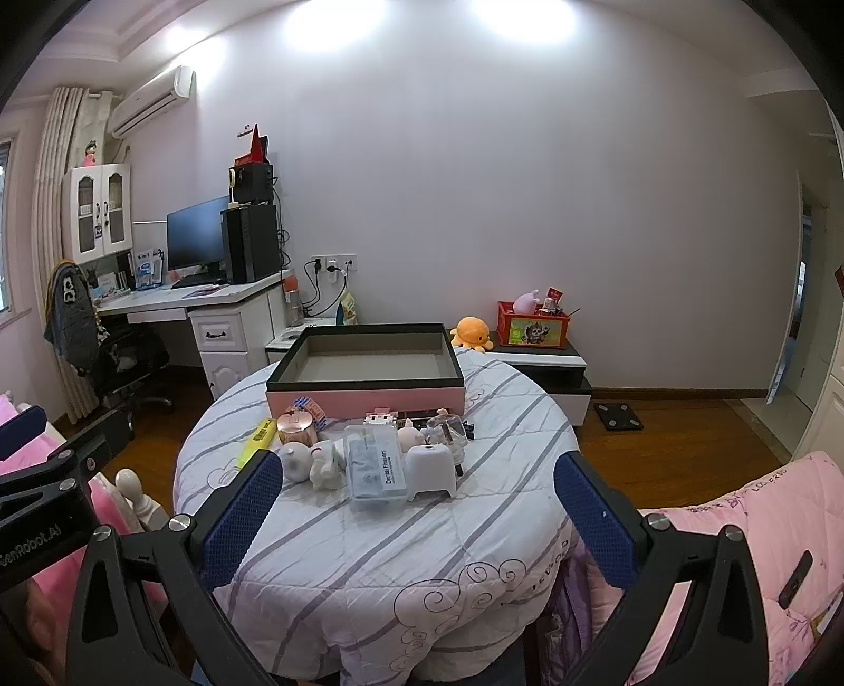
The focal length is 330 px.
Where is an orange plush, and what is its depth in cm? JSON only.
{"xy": [470, 334], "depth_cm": 138.4}
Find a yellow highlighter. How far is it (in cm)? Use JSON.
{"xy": [265, 432], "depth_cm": 39.0}
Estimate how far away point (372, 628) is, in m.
0.201
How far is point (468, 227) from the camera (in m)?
1.469
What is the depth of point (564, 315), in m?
1.425
